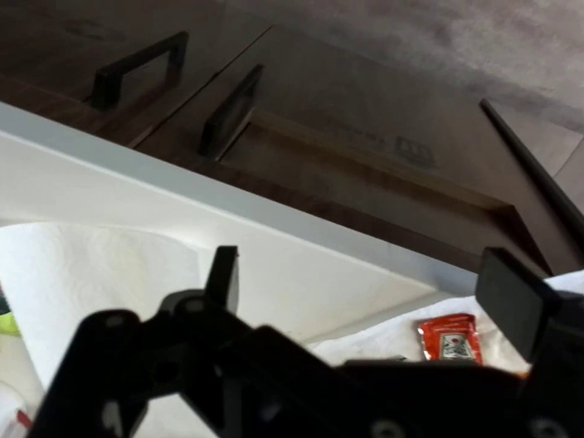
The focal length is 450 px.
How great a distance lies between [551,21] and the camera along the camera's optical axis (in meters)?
0.959

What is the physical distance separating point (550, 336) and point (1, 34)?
1.851 feet

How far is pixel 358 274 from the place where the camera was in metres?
0.327

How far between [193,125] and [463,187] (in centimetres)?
32.8

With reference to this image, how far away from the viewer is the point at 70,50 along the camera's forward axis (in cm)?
49.0

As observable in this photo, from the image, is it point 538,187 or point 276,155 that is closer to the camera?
point 276,155

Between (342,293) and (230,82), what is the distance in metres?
0.349

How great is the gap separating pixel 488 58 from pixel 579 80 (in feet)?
0.669

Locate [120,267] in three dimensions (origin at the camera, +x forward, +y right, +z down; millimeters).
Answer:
(355, -139, 40)

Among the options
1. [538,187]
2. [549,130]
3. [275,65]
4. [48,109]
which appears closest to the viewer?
[48,109]

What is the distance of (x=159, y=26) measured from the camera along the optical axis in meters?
0.674

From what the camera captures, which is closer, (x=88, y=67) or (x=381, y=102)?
(x=88, y=67)

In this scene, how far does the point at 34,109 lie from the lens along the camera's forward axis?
364 mm

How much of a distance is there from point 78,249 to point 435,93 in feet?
2.481

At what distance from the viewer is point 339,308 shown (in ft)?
1.135

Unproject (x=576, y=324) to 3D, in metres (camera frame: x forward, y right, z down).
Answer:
(0.109, 0.067, 0.025)

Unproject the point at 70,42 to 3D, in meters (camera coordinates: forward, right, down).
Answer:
(0.510, -0.258, -0.206)

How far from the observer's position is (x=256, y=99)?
559mm

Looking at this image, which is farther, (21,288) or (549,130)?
(549,130)

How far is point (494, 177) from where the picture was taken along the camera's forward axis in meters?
0.610

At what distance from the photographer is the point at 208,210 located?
1.039 feet

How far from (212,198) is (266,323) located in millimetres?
115

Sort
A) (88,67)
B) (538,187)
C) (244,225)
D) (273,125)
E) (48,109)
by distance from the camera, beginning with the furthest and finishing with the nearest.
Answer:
(538,187)
(273,125)
(88,67)
(48,109)
(244,225)
